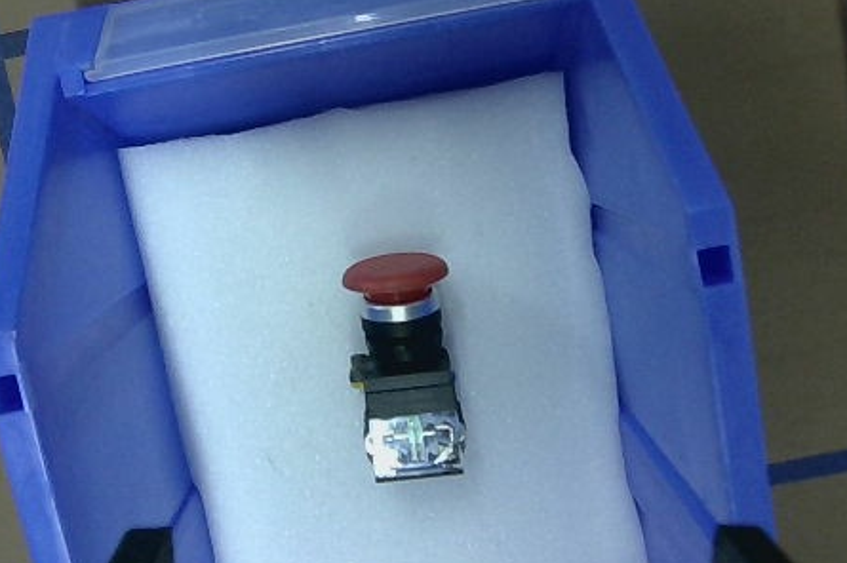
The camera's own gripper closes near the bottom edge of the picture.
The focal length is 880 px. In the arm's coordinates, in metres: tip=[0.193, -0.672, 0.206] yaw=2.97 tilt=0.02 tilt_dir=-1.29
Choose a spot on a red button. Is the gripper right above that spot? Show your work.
Red button: pixel (391, 280)
Going straight down, the gripper lands at: (424, 350)
Error right in the picture ≈ -0.011 m
Error up in the picture ≈ 0.026 m
Picture right, in the arm's axes = (cos(yaw), sin(yaw)) = (cos(2.97), sin(2.97)) = (-0.985, 0.171)
Picture up, in the arm's axes = (-sin(yaw), cos(yaw)) = (-0.171, -0.985)
Move = error right × picture right + error up × picture up = -0.011 × (-0.985, 0.171) + 0.026 × (-0.171, -0.985) = (0.006, -0.027) m
Target = tip + move = (0.193, -0.672) + (0.006, -0.027) = (0.199, -0.699) m
Distance to move = √(0.006² + (-0.027)²) = 0.028 m
Lined up (within 0.02 m)? 0.028 ≥ 0.02, so no
